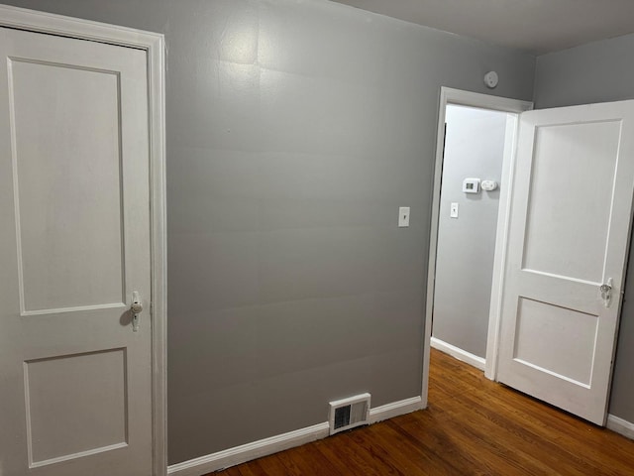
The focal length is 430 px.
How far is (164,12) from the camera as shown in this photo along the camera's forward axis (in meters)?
1.82

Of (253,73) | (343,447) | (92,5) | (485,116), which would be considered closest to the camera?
(92,5)

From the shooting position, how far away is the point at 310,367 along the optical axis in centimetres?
242

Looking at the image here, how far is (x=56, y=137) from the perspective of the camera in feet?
5.55

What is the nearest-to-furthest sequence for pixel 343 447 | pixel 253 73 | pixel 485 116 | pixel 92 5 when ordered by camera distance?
pixel 92 5 < pixel 253 73 < pixel 343 447 < pixel 485 116

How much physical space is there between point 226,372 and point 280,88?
143 centimetres

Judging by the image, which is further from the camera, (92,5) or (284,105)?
(284,105)

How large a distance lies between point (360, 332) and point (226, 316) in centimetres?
84

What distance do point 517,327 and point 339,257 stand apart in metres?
1.61

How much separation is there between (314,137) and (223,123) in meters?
0.48

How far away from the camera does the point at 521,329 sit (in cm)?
312

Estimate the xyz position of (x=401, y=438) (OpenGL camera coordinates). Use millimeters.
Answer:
(498, -1180, -2541)

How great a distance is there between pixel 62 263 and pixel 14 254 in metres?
0.17

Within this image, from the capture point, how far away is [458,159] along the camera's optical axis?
3.67m

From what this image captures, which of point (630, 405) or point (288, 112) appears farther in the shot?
point (630, 405)

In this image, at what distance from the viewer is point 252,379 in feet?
7.35

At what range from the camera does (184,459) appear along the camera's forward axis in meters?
2.11

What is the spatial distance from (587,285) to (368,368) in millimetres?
1490

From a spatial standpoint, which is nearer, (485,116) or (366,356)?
(366,356)

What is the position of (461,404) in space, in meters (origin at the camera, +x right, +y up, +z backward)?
(0.99, -1.14, -2.97)

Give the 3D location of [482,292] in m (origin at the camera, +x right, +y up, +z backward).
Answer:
(1.34, -0.44, -3.49)

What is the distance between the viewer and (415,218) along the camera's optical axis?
2641 millimetres

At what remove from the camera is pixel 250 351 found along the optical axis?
221 cm
